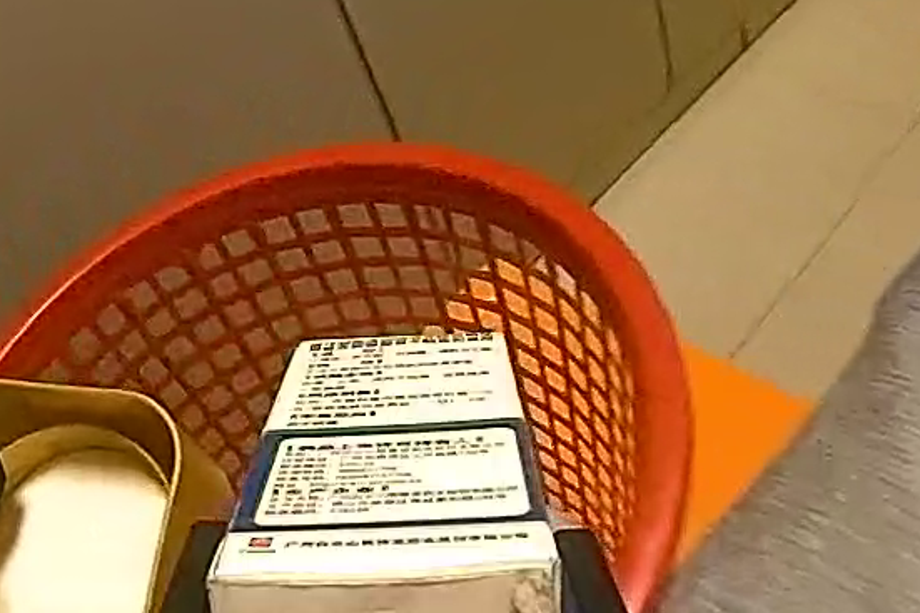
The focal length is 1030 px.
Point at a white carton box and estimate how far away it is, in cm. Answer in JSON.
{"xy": [388, 568], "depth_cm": 9.7}
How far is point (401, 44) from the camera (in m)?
0.898
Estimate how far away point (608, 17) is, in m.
1.077
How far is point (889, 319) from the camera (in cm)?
20.9
